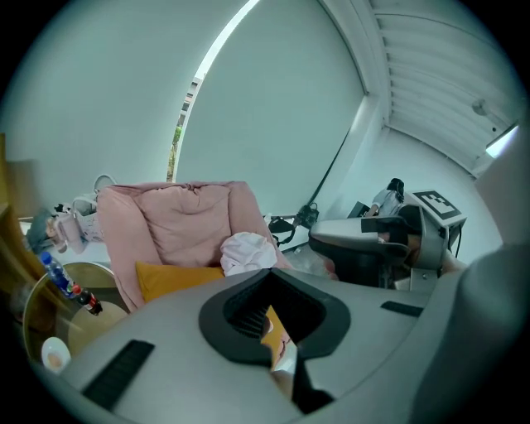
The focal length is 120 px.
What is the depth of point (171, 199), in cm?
34.4
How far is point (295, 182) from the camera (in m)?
1.287
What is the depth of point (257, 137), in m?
0.729
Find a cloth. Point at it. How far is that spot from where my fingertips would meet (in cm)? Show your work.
Where the fingertips would meet: pixel (275, 267), depth ≈ 11.0 cm
Cloth: pixel (248, 250), depth ≈ 48.0 cm
Ahead = object depth - fingertip depth = 48.0 - 11.0 = 37.0 cm
Right of the fingertips ≈ -7.8 cm
Down from the fingertips ≈ 10.9 cm
Distance = √(ahead² + right² + down²) = √(37.0² + (-7.8)² + 10.9²) = 39.4 cm
